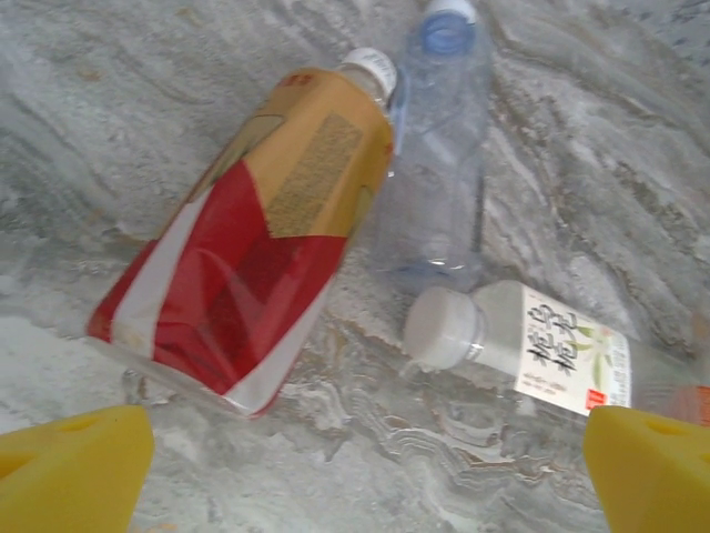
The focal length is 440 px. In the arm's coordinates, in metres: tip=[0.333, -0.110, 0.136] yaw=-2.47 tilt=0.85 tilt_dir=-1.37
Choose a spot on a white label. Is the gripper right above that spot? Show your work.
White label: pixel (575, 361)
Where the gripper would land: (244, 413)
Error right in the image ≈ 0.160 m
Error up in the image ≈ 0.025 m
Image right, in the arm's axes = (cos(yaw), sin(yaw)) = (cos(-2.47), sin(-2.47)) = (-0.783, -0.622)
Image up, in the arm's axes = (-sin(yaw), cos(yaw)) = (0.622, -0.783)
Move = error right * image right + error up * image up = 0.160 * (-0.783, -0.622) + 0.025 * (0.622, -0.783) = (-0.110, -0.119) m
New position = tip + move = (0.333, -0.110) + (-0.110, -0.119) = (0.223, -0.229) m
Length of the move = sqrt((-0.110)^2 + (-0.119)^2) = 0.162 m
Lined up (within 0.02 m)? 0.162 >= 0.02, so no
